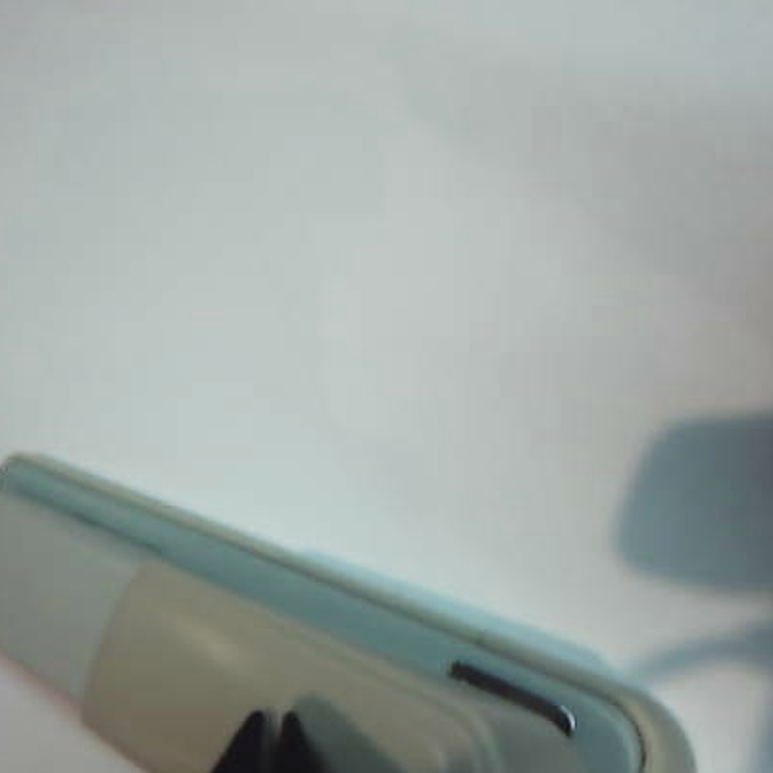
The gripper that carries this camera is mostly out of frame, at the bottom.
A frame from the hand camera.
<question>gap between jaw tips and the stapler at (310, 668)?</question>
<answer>12 mm</answer>
